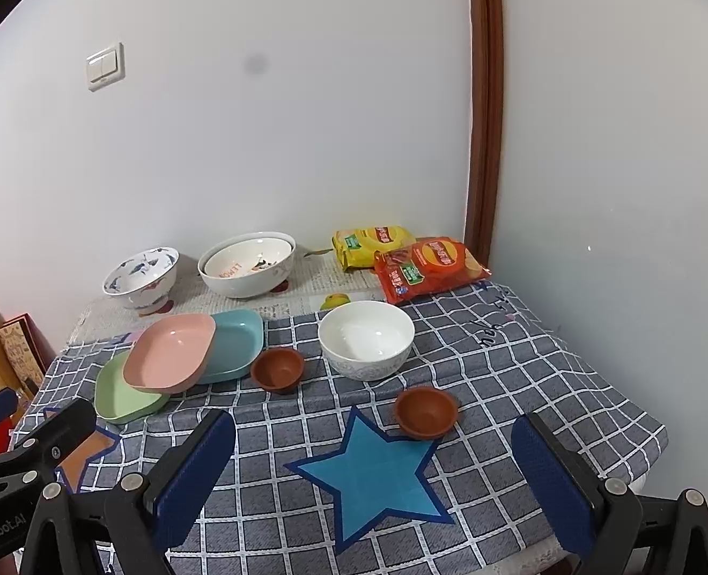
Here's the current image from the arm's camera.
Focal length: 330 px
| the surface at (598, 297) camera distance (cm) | 46.0 |
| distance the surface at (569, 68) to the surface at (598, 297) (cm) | 41.7 |
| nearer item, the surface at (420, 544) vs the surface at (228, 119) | surface at (420, 544) |
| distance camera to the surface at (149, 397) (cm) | 37.5 |
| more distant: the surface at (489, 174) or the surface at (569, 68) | surface at (489, 174) |
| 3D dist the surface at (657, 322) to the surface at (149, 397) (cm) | 74.2 |
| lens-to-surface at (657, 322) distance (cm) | 33.3 |
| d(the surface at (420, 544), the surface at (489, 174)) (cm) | 73.5 |
